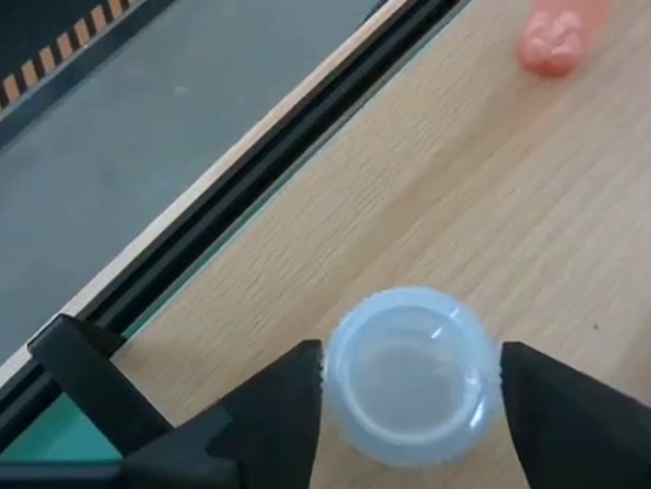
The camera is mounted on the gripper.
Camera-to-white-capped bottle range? about 11.4 cm
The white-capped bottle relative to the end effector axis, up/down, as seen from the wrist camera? down 0.6 cm
